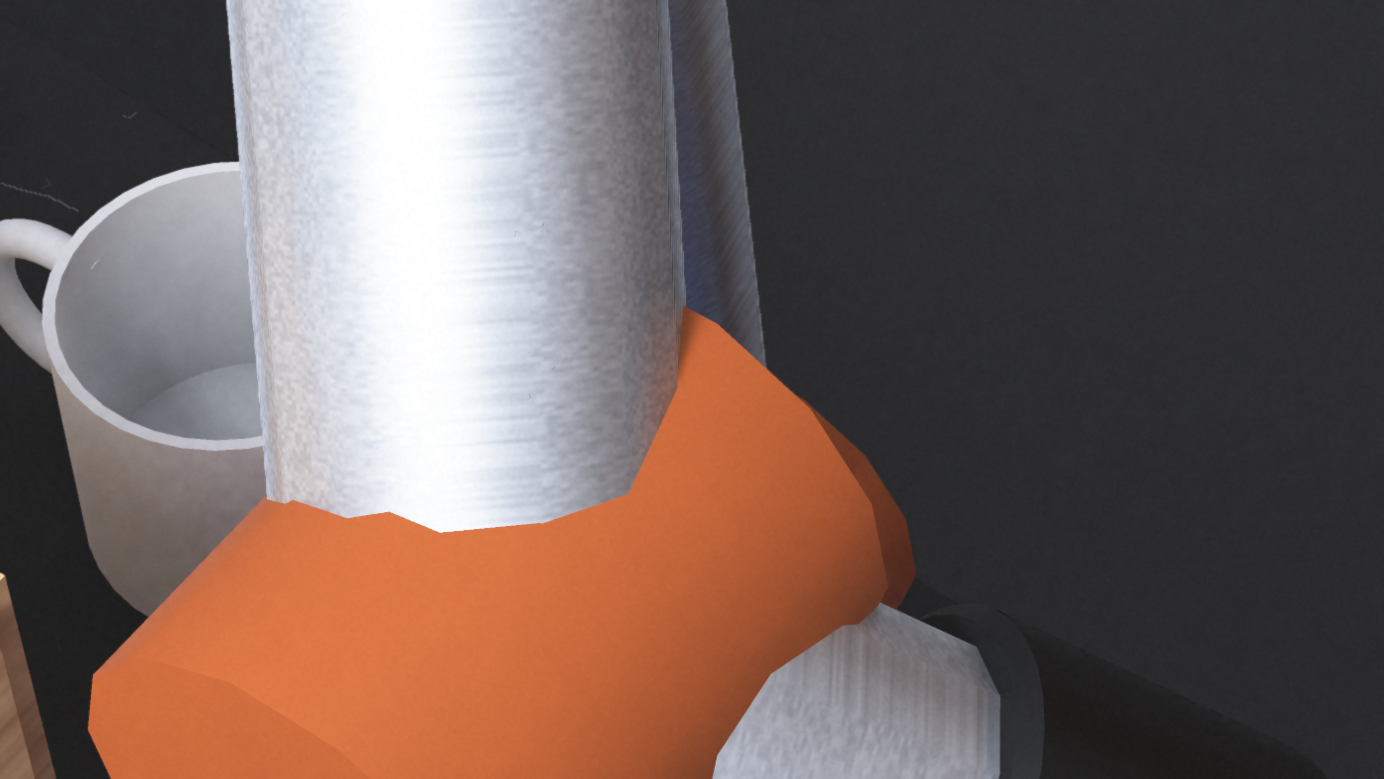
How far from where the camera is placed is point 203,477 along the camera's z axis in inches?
30.94

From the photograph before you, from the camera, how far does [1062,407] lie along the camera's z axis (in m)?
1.711

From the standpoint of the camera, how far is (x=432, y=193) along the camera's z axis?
44.9 centimetres

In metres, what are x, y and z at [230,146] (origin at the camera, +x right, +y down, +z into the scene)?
(-0.250, -0.132, 1.812)

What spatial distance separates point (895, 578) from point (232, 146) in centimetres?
113.2

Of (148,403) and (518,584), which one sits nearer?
(518,584)

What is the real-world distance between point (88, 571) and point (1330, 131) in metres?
1.117

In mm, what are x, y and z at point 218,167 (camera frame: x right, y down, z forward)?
(-118, -55, 831)

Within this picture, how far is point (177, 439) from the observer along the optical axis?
77.9cm

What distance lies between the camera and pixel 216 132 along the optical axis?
71.58 inches

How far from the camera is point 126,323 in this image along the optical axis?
2.799ft

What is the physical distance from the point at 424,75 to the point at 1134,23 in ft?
4.830

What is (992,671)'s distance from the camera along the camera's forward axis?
50.9 centimetres

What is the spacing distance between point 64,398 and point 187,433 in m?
0.082

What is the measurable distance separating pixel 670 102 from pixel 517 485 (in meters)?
0.061

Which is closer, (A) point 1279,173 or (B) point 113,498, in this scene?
(B) point 113,498

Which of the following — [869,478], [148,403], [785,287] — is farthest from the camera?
[785,287]

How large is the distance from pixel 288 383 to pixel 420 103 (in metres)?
0.047

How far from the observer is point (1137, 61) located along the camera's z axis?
6.112 feet

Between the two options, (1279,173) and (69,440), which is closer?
(69,440)

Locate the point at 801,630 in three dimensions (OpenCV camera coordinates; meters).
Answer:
(0.016, 0.035, 0.482)

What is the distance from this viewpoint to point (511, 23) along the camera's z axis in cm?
44.7

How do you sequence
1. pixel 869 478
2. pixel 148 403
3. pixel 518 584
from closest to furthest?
pixel 518 584 < pixel 869 478 < pixel 148 403
